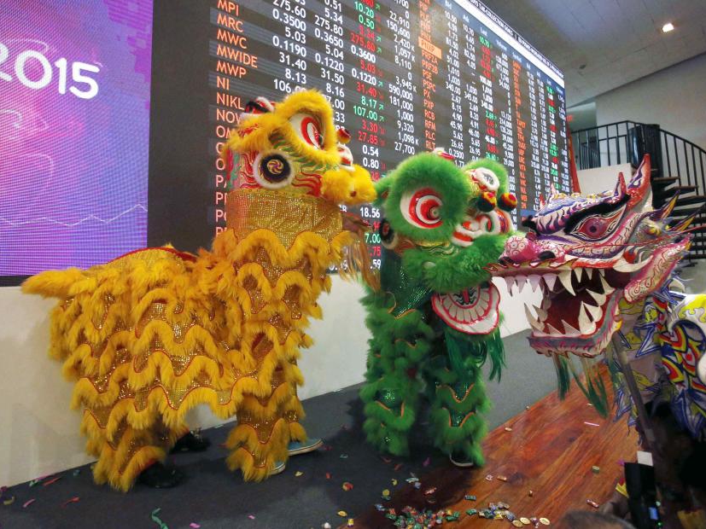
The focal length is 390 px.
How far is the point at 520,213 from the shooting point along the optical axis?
3995 millimetres

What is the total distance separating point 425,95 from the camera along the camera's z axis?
10.5 feet

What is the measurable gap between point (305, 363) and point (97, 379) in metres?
1.17

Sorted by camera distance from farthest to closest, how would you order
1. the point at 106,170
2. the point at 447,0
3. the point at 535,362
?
the point at 447,0
the point at 535,362
the point at 106,170

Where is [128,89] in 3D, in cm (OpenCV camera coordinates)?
(-99, -78, 179)

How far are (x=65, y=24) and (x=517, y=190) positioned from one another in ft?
12.7

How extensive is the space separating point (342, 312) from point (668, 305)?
5.80 ft

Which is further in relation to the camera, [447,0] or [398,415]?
[447,0]

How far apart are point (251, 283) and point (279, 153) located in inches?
17.5

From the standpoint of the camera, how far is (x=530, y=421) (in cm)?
185

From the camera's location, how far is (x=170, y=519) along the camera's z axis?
46.4 inches

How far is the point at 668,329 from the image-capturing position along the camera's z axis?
34.3 inches

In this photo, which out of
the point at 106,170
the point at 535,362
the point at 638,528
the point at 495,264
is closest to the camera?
the point at 638,528

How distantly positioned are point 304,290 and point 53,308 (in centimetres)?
91

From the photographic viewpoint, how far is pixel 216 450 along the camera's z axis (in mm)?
1664

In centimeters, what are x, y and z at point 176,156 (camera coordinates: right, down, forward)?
(-84, -51, 191)

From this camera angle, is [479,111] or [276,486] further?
[479,111]

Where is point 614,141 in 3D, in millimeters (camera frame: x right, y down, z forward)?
(4807, -2267, 7074)

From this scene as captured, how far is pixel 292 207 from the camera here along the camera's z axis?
1.33 meters

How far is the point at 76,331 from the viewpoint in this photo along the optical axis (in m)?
1.25

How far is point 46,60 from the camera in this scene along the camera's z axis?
1.58m

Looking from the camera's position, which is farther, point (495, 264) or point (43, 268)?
point (43, 268)

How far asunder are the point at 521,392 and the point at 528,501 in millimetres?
1191
